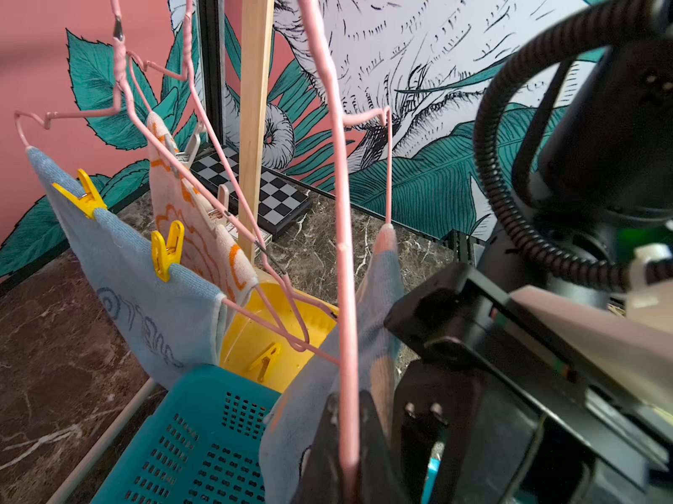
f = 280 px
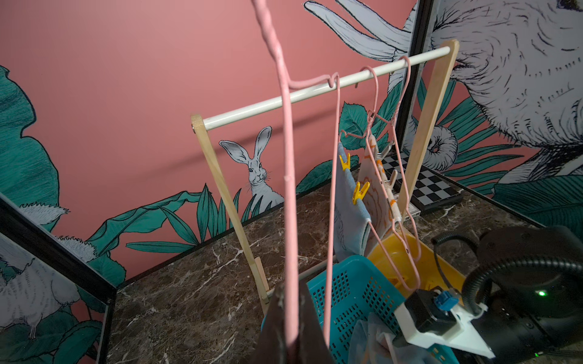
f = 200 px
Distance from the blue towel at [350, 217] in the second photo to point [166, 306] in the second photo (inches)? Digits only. 20.7
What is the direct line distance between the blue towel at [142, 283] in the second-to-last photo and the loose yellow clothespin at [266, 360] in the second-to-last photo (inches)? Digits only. 8.9
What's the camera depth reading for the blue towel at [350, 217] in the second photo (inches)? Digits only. 17.4
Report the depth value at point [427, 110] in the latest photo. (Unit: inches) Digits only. 16.2
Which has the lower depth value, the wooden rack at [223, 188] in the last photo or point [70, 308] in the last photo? wooden rack at [223, 188] in the last photo
